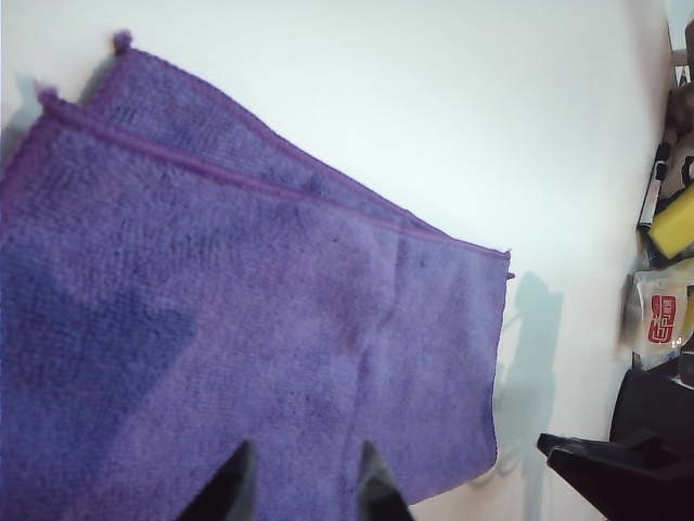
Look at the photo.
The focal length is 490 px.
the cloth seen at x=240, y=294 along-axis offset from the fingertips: 2.4 in
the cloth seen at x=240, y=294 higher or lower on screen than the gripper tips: higher
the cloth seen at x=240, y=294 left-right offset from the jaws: left by 1.0 in
